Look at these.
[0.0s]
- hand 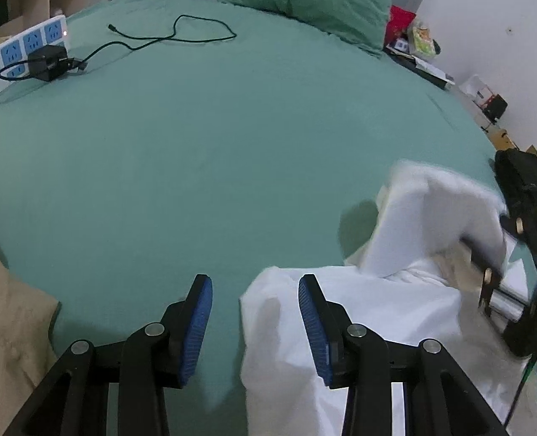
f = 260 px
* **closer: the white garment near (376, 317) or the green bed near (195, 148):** the white garment
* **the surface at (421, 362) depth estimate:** 6 centimeters
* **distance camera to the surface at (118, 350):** 7 centimeters
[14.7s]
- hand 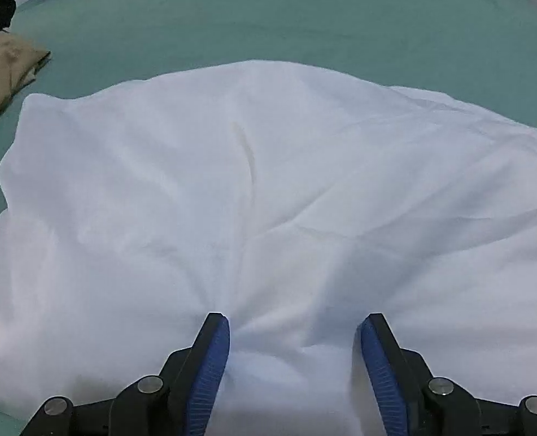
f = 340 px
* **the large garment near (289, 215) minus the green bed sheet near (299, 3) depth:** -18 centimeters
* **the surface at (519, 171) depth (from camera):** 15 centimeters
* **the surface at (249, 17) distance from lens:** 29 centimeters
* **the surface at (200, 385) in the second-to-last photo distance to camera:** 12 centimeters
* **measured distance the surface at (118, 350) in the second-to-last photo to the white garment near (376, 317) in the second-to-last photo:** 16 centimeters
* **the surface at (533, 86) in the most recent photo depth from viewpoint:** 29 centimeters
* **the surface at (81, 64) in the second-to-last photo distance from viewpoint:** 23 centimeters
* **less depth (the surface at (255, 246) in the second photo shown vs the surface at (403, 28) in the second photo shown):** the surface at (255, 246) in the second photo shown
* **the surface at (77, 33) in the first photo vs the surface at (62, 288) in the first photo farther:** the surface at (77, 33) in the first photo
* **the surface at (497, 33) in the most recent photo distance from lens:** 39 centimeters
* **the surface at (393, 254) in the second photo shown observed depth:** 13 centimeters
